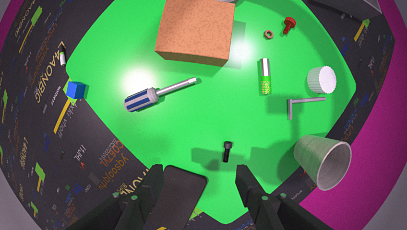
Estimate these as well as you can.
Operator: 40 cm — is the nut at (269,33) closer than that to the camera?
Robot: Yes.
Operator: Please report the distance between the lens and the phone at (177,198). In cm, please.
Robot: 23.3
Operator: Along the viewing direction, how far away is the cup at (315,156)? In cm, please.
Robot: 16.6
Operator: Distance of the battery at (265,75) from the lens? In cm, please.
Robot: 19.9
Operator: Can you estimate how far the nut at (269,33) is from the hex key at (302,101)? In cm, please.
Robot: 11.7
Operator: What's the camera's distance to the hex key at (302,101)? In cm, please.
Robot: 21.2
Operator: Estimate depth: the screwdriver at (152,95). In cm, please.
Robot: 19.4
